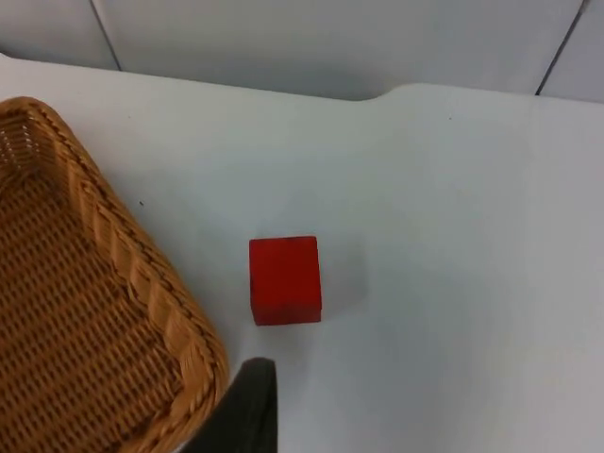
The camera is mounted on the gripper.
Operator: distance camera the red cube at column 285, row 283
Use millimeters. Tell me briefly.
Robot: Looks like 385 millimeters.
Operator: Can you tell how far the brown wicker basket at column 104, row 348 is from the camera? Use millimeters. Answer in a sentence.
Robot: I'd estimate 409 millimeters.
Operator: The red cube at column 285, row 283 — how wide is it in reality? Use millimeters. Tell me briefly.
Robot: Something like 47 millimeters.
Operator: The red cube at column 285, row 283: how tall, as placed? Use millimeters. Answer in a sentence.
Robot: I'd say 49 millimeters.
